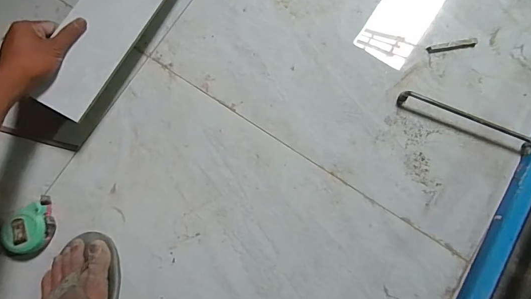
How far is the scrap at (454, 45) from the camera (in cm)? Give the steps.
Endpoints: (425, 50), (477, 41)
Physical size: about 8.7 cm
Apparent size = sqrt((477 - 425)^2 + (50 - 41)^2) = 53 px
Focal length: about 340 px
Depth = focal length * physical size / apparent size = 340 * 8.7 / 53 = 55.8 cm
